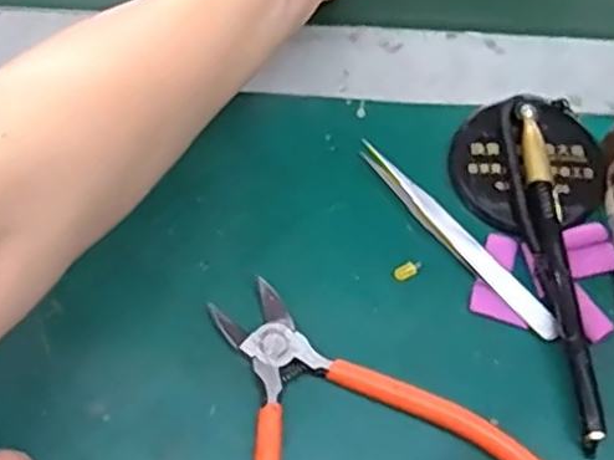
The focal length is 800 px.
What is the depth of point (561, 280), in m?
0.33
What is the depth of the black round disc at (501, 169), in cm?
36.4
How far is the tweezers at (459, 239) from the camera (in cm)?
35.2
